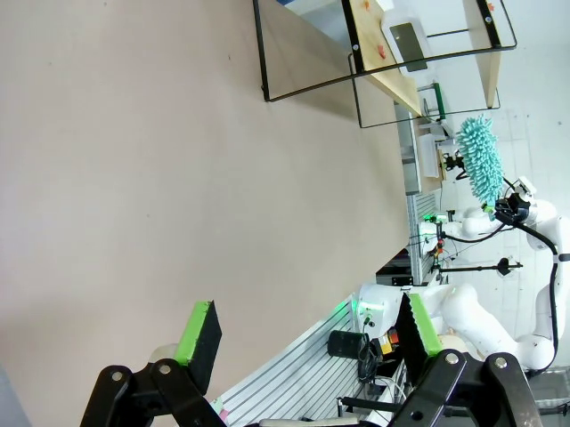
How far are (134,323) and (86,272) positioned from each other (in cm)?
6.9

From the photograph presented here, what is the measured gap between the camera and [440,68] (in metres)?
2.79

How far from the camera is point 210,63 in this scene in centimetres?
37.4

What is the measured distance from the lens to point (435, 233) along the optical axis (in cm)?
206.6

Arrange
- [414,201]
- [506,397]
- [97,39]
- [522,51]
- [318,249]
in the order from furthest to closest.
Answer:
[522,51]
[414,201]
[318,249]
[97,39]
[506,397]

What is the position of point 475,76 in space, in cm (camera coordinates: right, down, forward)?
(190.1, -141.5, 262.0)

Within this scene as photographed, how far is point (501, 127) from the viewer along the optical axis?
269.2 centimetres

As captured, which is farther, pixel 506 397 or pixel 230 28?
pixel 230 28

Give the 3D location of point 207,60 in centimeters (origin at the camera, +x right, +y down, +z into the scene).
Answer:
(-9.8, -20.0, 37.0)

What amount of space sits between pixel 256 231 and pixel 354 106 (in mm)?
502

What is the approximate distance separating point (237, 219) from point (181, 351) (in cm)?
30.2

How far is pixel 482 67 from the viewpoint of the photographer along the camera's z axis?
0.47 metres

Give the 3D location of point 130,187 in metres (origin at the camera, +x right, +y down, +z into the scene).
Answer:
(-0.147, -0.029, 0.282)

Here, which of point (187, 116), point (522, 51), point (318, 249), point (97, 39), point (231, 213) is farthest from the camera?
point (522, 51)

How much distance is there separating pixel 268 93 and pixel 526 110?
330.8cm

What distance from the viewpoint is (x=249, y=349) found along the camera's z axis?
0.40m

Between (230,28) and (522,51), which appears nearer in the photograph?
(230,28)

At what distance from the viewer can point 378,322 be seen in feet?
3.31

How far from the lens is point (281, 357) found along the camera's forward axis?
2.285ft

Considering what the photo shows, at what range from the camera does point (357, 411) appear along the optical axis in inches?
36.87

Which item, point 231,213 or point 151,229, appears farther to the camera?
point 231,213

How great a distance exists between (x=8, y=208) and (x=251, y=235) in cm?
29.7

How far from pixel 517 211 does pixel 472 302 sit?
31.8cm
